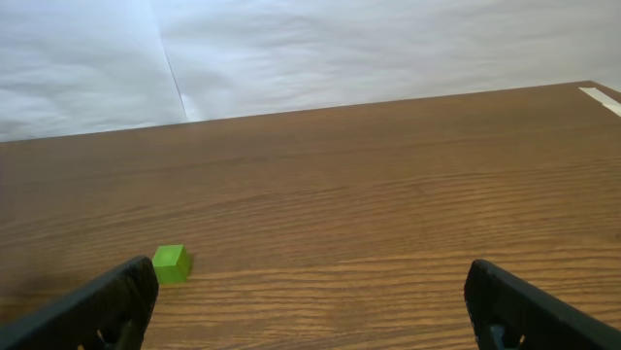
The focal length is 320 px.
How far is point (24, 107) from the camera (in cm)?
60.4
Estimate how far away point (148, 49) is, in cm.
55.0
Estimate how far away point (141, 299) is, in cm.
9.2
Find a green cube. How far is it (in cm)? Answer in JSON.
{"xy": [172, 262], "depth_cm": 29.6}
